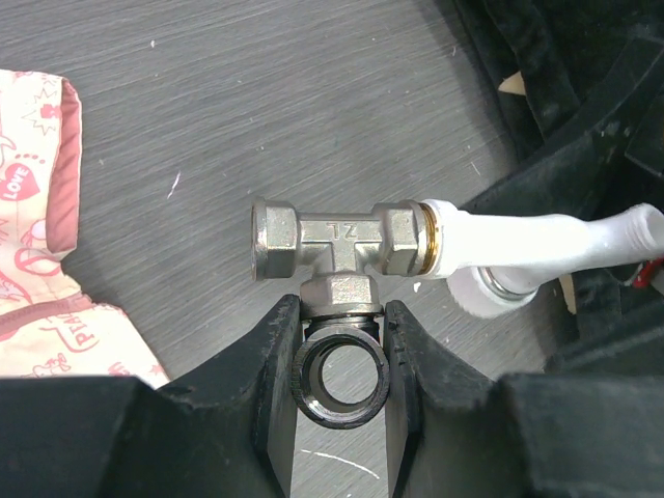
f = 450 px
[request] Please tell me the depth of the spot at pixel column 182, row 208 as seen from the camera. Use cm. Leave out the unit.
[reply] 37.1
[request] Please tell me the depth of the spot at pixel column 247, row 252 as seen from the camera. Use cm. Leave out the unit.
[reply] 38.5
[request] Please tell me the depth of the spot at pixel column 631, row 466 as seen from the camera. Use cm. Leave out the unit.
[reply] 3.0
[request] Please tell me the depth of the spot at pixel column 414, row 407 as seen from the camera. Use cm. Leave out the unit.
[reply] 7.3
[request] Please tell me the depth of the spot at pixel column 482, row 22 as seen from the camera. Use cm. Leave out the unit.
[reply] 47.7
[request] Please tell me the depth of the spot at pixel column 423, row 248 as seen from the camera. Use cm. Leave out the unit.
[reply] 13.9
